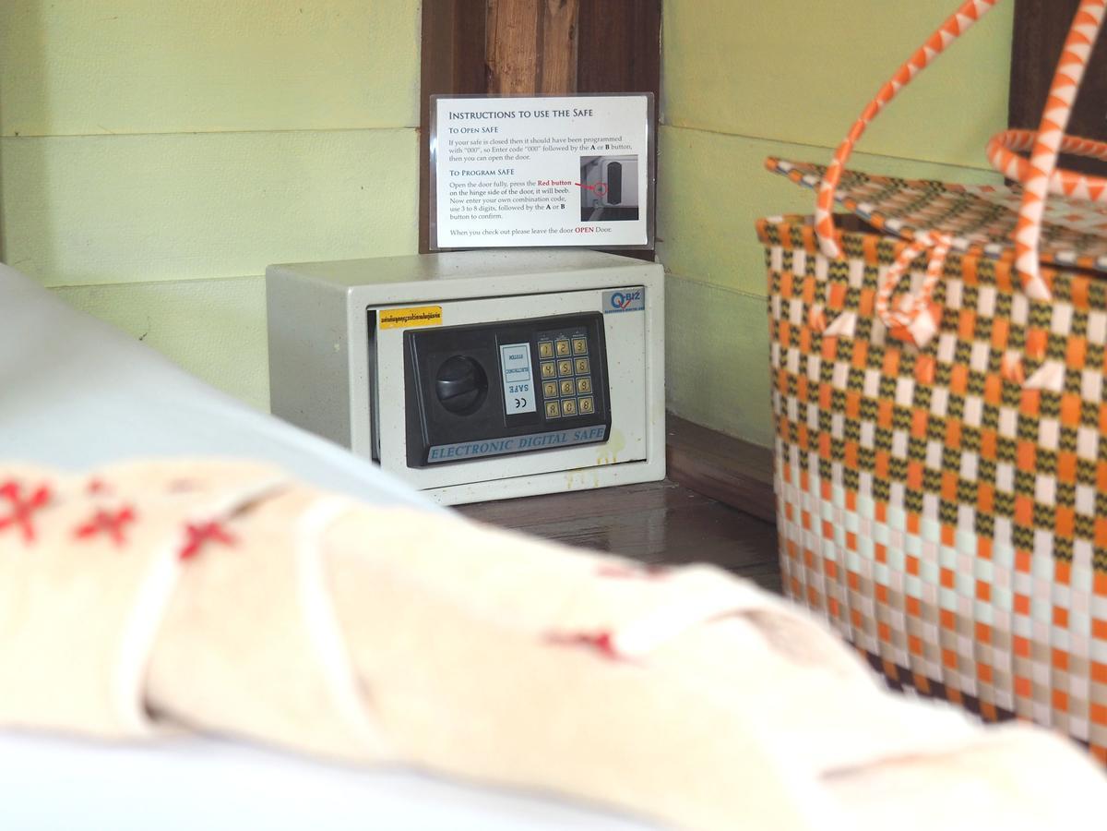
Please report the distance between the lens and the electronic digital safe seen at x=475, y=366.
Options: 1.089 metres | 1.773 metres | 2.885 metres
1.773 metres
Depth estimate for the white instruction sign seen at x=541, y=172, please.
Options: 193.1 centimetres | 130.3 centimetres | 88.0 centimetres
193.1 centimetres
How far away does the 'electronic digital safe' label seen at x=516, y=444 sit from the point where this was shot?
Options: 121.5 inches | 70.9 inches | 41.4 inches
70.9 inches
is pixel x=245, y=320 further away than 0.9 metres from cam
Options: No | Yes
Yes
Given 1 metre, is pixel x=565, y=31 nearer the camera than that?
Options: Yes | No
No
